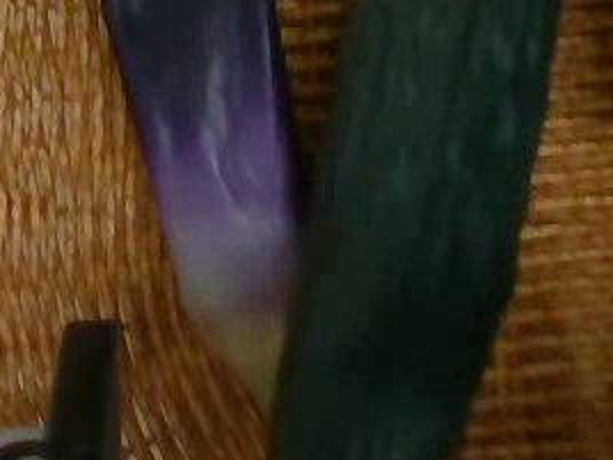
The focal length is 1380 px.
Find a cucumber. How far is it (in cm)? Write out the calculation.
Pixel: (408, 271)
Edges: (339, 85), (541, 125)
Apparent span = sqrt((541 - 339)^2 + (125 - 85)^2) = 206 px
Physical span: about 3.3 cm
Distance from the camera = focal length * physical span / apparent span = 1380 * 3.3 / 206 = 22.1 cm
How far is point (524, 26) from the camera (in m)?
0.22
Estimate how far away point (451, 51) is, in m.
0.22
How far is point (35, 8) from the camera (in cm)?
28.2
